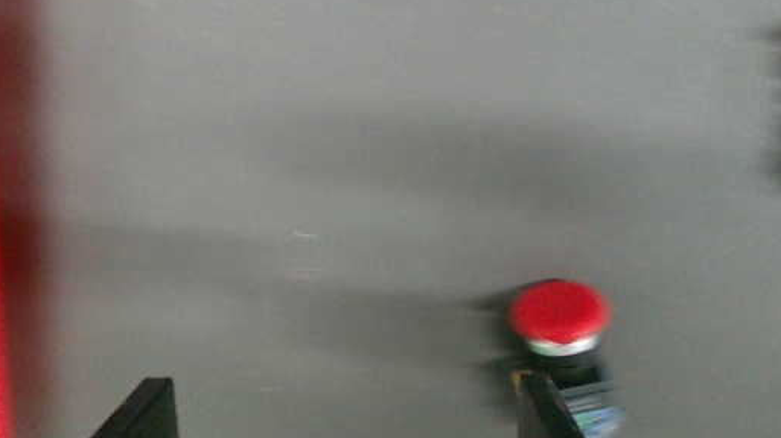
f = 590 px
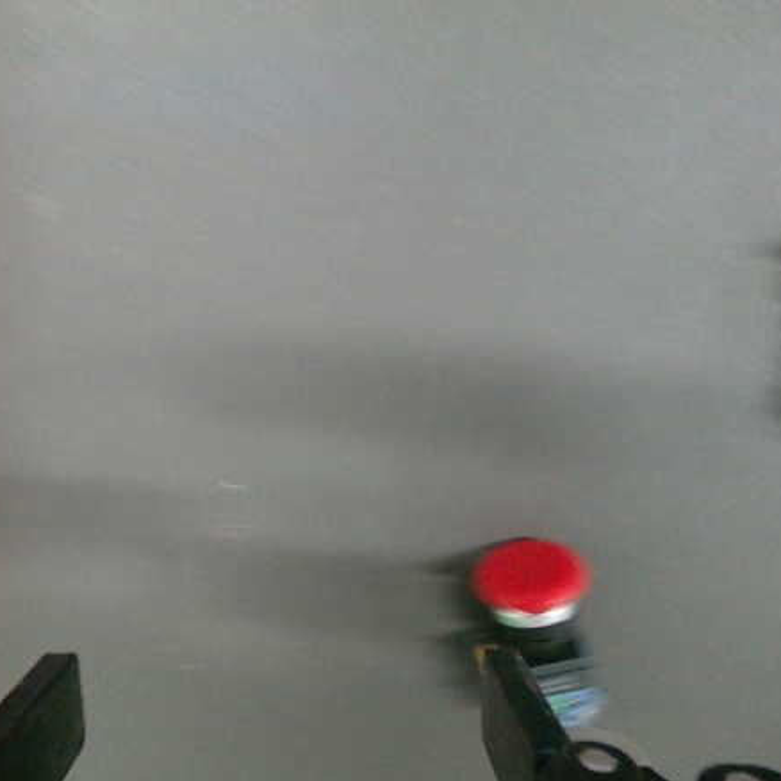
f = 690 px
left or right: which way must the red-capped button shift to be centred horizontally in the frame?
Left.
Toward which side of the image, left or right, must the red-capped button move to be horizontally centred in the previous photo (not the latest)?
Left.
